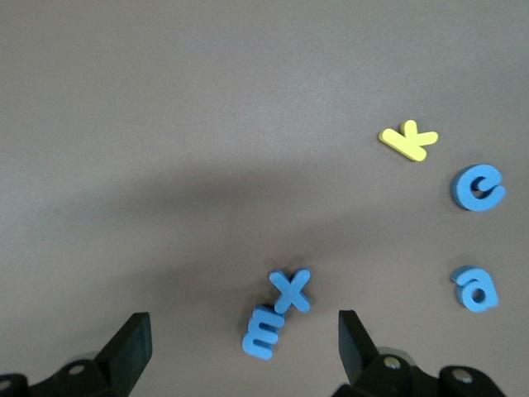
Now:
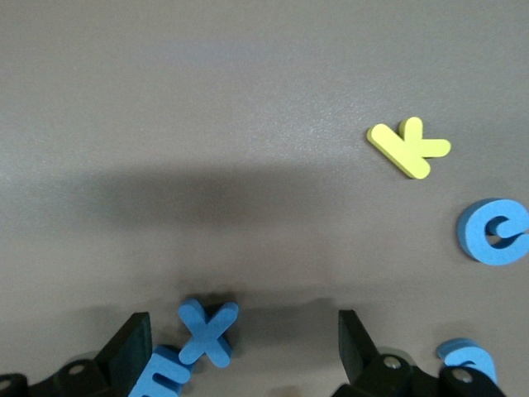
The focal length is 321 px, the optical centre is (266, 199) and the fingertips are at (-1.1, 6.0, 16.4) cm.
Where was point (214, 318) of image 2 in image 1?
[294, 278]
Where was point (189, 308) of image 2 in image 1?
[277, 275]
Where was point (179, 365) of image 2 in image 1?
[276, 315]
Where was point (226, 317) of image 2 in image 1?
[303, 276]
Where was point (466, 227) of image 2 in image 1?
[457, 188]
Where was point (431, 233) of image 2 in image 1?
[434, 196]
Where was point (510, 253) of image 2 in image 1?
[490, 201]
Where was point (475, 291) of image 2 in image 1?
[471, 231]
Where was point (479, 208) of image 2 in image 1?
[464, 173]
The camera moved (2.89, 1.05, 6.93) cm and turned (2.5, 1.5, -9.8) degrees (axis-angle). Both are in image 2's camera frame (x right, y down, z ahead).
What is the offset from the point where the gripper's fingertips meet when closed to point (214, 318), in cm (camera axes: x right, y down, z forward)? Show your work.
Same point in image 1: (294, 278)
Lens distortion: small
Without the rotation = (294, 278) rotated by (-2.5, -1.5, 9.8) degrees = (271, 296)
Parallax in x = 271 − 214 = 57 px
Pixels from centre = 271 − 266 = 5 px
Depth = (focal length × move right − pixels from centre × move ahead) / parallax = (321 × 2.89 − 5 × 6.93) / 57 = (927.69 − 34.65) / 57 = 893.04 / 57 = 15.7 cm
Right of the camera = (x − centre x) × depth / focal length = (214 − 266) × 15.7 / 321 = -2.5 cm
Down from the camera = (y − centre y) × depth / focal length = (318 − 199) × 15.7 / 321 = 5.8 cm
Offset = (right, down, depth) − fingertips = (-2.5, 5.8, 15.7) − (-1.1, 6.0, 16.4) = (-1.4, -0.2, -0.7) cm
Between the fingers? yes
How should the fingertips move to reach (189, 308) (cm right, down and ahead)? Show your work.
Same point in image 1: (277, 275)
Lens distortion: small
Without the rotation = (277, 275) rotated by (-2.5, -1.5, 9.8) degrees = (254, 290)
Parallax in x = 254 − 189 = 65 px
Pixels from centre = 254 − 266 = -12 px
Depth = (focal length × move right − pixels from centre × move ahead) / parallax = (321 × 2.89 − (-12) × 6.93) / 65 = (927.69 − (-83.16)) / 65 = 1010.85 / 65 = 15.6 cm
Right of the camera = (x − centre x) × depth / focal length = (189 − 266) × 15.6 / 321 = -3.7 cm
Down from the camera = (y − centre y) × depth / focal length = (308 − 199) × 15.6 / 321 = 5.3 cm
Offset = (right, down, depth) − fingertips = (-3.7, 5.3, 15.6) − (-1.1, 6.0, 16.4) = (-2.6, -0.7, -0.8) cm
Between the fingers? maybe
